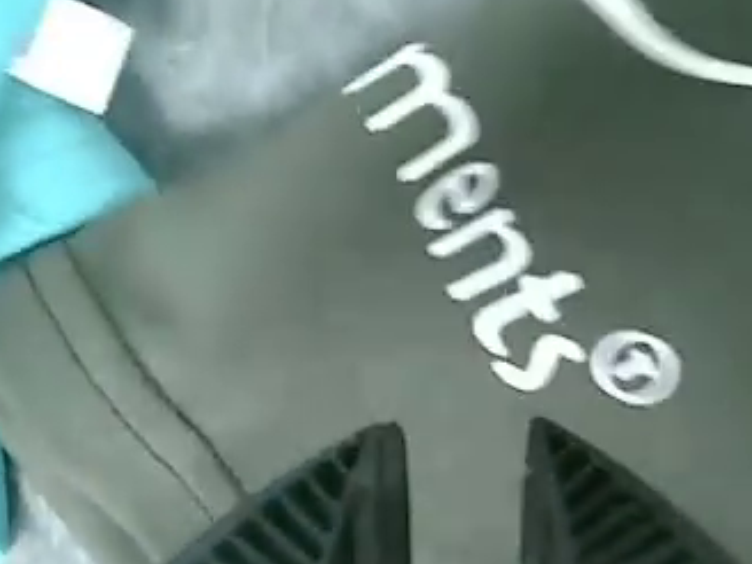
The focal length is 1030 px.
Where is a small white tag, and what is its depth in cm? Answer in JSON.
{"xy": [83, 49], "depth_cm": 15.1}
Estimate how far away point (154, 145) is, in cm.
17.5
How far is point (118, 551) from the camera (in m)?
0.18
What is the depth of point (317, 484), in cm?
11.8
